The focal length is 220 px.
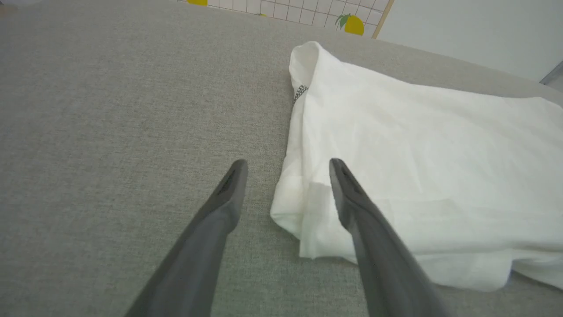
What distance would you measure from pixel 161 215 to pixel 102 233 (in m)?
0.031

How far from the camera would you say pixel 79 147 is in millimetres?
141

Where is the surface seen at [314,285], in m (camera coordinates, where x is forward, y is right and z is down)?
(0.120, 0.019, 0.075)

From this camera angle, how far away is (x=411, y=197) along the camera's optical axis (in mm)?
156

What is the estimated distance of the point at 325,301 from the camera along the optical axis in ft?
0.382

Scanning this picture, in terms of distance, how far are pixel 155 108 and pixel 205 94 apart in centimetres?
4.2

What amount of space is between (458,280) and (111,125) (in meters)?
0.254

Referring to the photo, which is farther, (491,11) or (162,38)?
(491,11)

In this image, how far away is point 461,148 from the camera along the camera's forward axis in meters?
0.197

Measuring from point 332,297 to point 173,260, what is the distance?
9.6 centimetres

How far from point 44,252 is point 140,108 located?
0.109 meters

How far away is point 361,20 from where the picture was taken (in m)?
0.805

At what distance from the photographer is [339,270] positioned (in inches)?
4.95

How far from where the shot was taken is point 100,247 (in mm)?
111

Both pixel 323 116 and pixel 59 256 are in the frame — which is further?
pixel 323 116

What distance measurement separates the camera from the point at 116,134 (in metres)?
0.151

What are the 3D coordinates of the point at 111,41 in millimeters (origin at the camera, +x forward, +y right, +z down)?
(223, -179, -116)

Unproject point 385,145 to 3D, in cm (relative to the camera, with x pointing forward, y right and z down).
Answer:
(18.3, 9.0, -0.5)

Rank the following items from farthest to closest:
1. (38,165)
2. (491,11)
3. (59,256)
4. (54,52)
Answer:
(491,11) > (54,52) > (38,165) > (59,256)

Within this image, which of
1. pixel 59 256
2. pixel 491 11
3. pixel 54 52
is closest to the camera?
pixel 59 256

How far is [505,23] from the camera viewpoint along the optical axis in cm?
93.7

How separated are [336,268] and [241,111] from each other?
0.136m

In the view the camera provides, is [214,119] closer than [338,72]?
Yes
